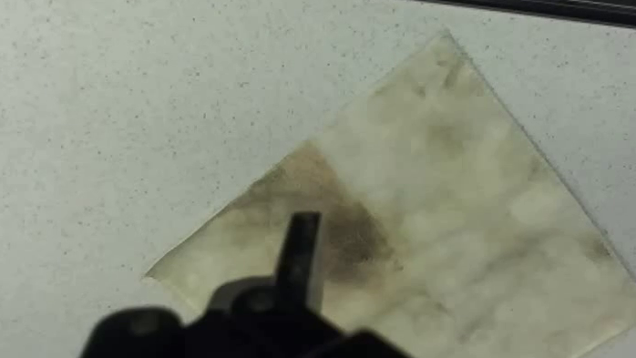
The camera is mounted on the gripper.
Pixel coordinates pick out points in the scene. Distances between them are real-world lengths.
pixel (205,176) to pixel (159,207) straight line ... 4.4 cm.
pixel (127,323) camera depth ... 11.1 cm.
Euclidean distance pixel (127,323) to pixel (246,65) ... 38.2 cm.
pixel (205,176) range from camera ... 51.0 cm.
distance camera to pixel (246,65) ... 47.8 cm.
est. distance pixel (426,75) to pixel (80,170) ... 26.6 cm.
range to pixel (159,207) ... 52.0 cm.
